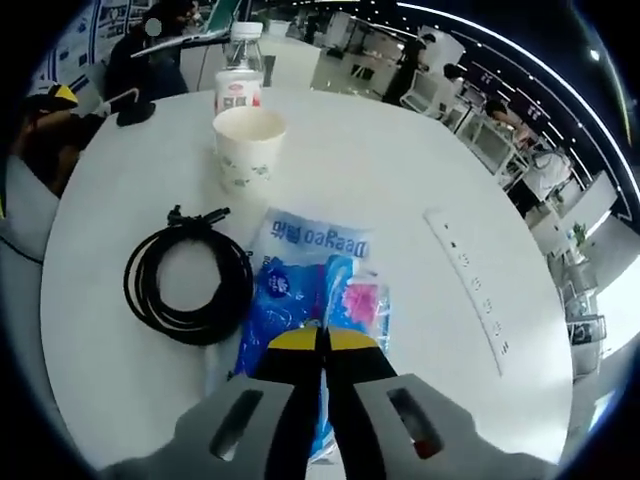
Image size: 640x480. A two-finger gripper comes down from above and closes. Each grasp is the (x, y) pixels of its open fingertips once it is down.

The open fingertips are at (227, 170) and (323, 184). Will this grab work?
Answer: No

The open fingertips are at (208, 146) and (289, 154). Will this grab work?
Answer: Yes

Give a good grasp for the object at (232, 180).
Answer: [[205, 150], [290, 150]]

